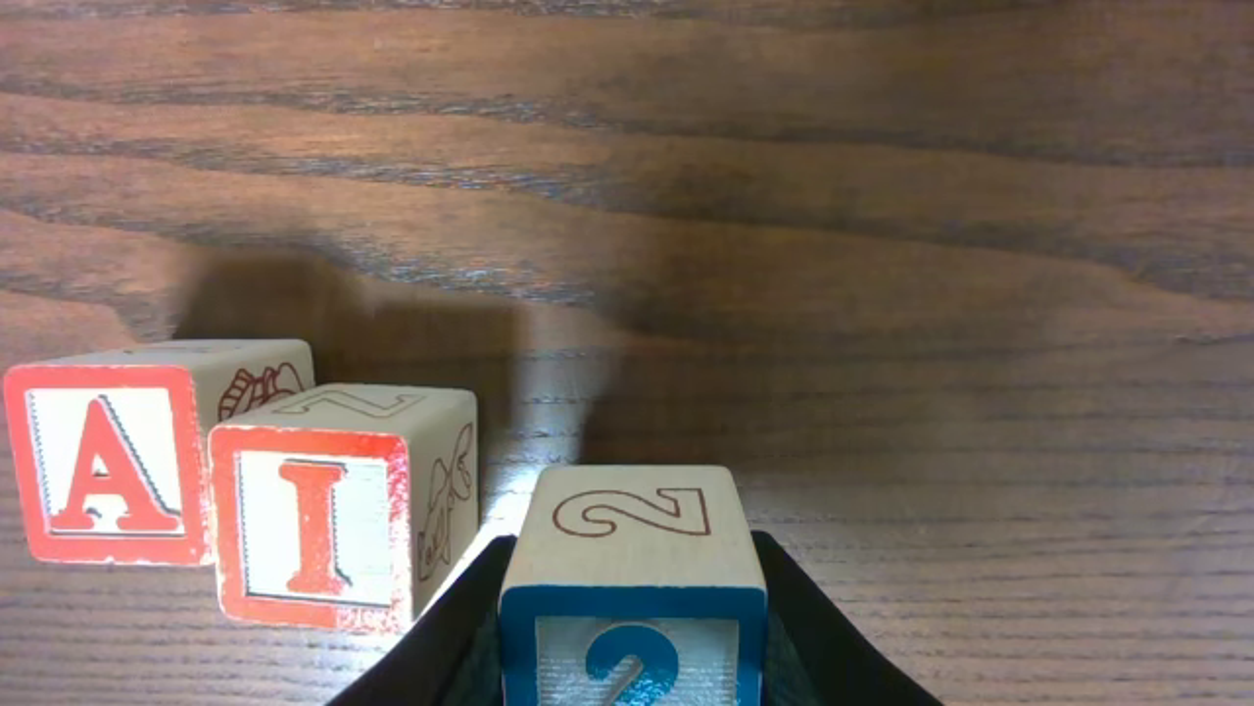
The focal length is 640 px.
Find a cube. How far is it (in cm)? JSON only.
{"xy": [345, 463], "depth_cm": 8.7}
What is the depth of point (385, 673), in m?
0.061
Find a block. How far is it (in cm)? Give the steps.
Position in the image: (633, 591)
Opposite edges: (504, 586), (765, 586)
Size in pixels = 765 − 504 = 261 px
True size ≈ 2.9 cm
Depth = focal length × true size / size in pixels = 640 × 2.9 / 261 = 7.1 cm
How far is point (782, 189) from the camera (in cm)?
10.6
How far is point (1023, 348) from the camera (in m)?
0.106
